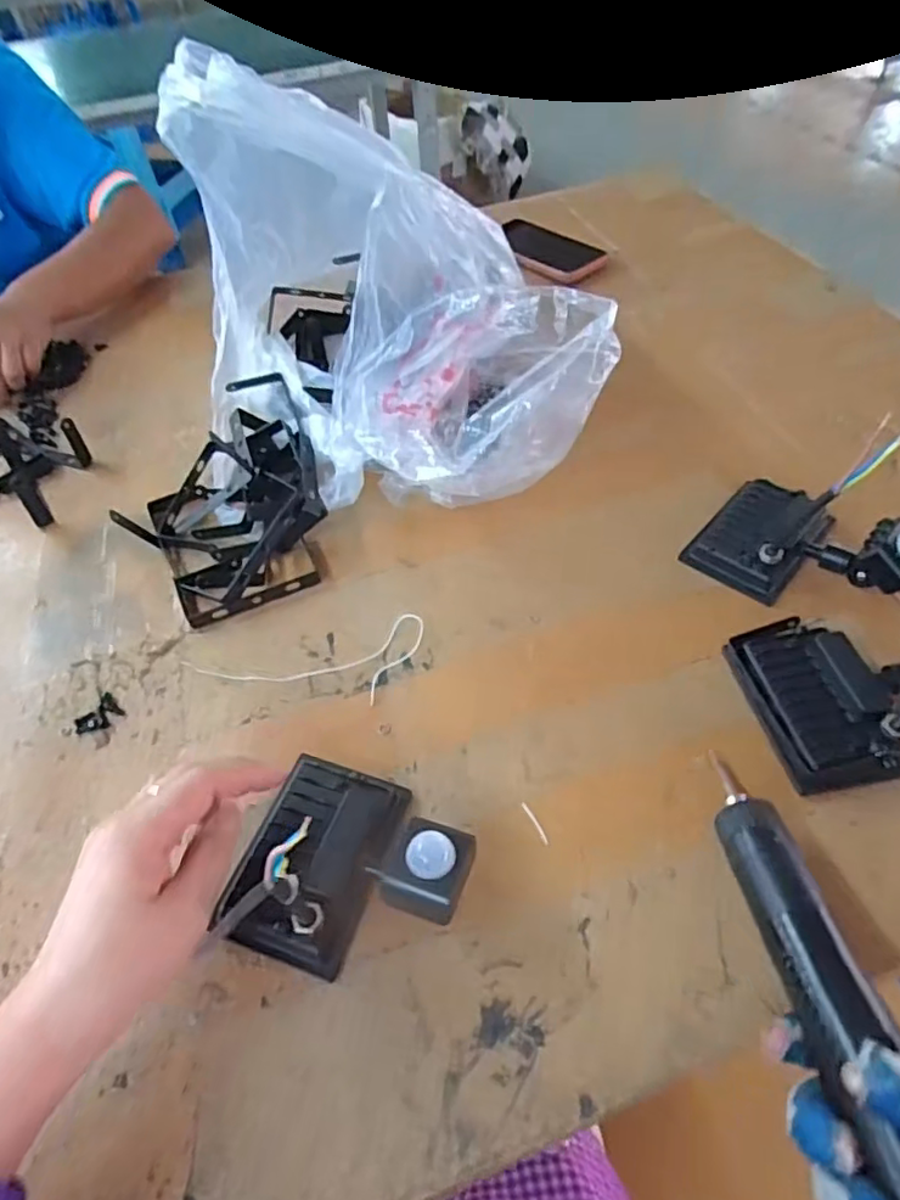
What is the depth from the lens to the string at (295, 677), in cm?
47.1
